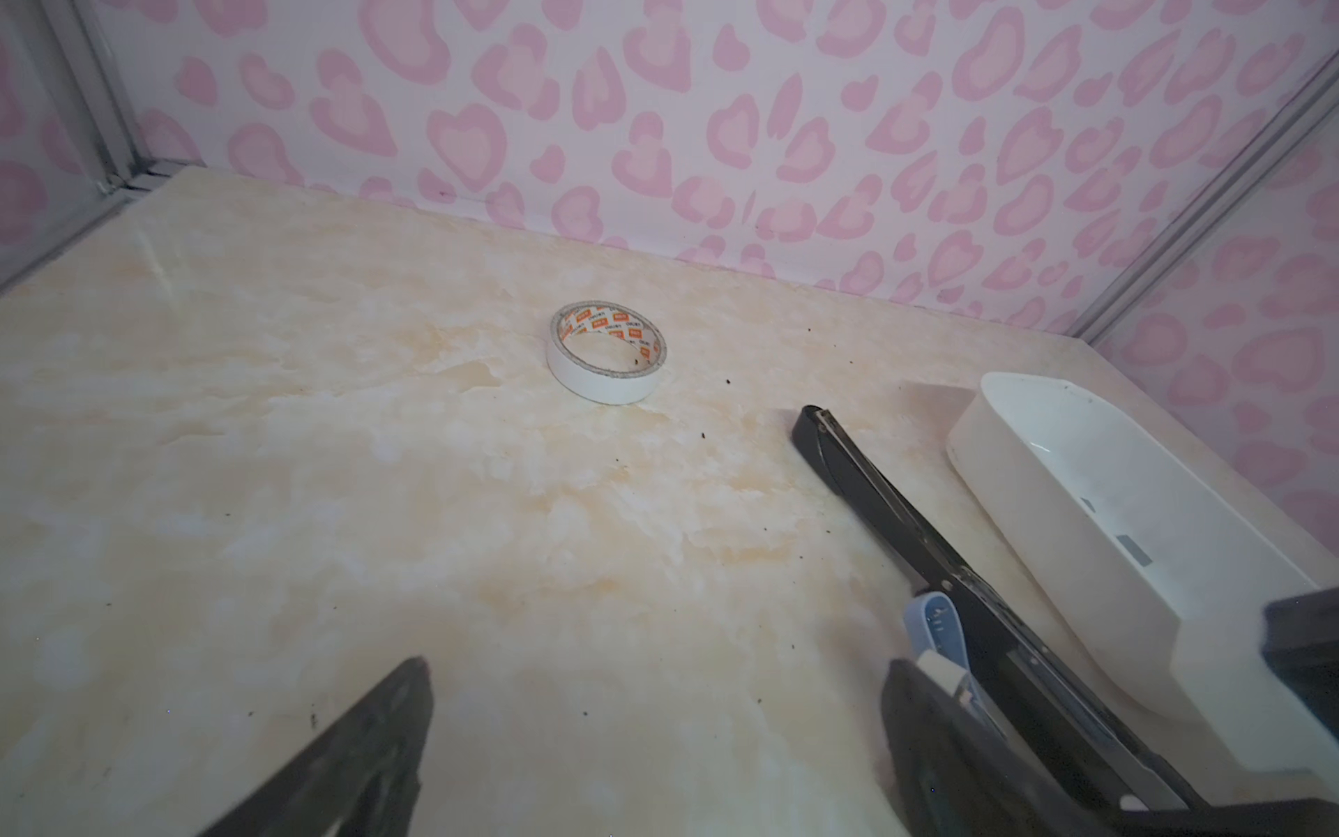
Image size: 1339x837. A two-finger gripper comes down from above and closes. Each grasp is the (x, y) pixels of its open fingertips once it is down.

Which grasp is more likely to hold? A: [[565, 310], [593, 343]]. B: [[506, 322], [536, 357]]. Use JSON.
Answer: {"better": "A", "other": "finger_hits_object"}

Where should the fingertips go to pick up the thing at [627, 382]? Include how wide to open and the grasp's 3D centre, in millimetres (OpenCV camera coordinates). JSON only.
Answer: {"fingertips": [[539, 318], [590, 347]], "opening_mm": 50, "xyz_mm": [-71, -64, 380]}

